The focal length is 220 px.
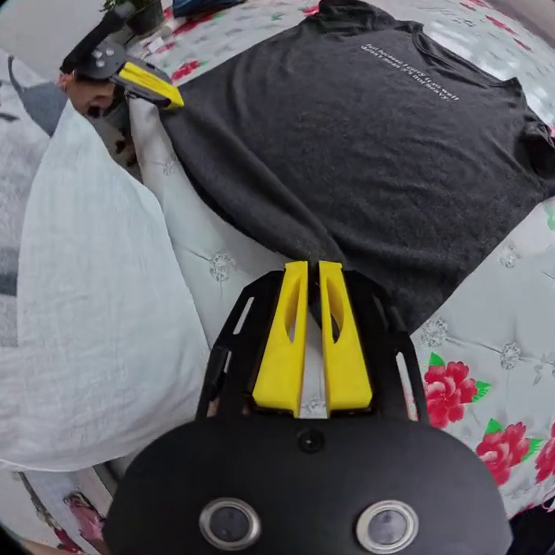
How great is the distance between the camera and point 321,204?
21.0 cm

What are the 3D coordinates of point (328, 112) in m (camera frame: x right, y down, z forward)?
(0.057, -0.203, 0.224)

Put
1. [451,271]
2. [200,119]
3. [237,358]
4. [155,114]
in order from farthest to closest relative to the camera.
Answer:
[155,114], [200,119], [451,271], [237,358]

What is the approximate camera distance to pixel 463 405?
150mm

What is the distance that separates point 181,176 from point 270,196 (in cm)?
14.0

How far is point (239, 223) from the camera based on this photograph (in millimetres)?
226

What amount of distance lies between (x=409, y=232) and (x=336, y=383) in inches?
7.04

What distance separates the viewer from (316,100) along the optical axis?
0.23 m

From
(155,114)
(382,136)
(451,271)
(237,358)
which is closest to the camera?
(237,358)

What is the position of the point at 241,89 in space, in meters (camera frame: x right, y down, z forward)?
(-0.065, -0.289, 0.270)

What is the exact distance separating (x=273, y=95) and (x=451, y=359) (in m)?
0.39

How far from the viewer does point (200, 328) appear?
0.757 feet

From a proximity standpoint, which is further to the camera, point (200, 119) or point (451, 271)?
point (200, 119)

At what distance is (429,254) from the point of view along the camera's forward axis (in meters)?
0.17

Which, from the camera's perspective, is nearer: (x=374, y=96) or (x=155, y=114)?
(x=374, y=96)

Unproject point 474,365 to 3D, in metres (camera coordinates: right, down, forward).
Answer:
(0.191, 0.089, 0.153)

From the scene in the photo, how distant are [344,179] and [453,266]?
0.454 ft

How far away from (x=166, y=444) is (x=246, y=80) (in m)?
0.42

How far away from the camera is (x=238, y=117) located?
10.19 inches

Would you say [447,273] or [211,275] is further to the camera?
[211,275]

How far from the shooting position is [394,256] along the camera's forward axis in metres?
0.18

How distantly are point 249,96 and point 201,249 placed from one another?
0.776 feet

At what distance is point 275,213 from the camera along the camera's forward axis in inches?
8.42
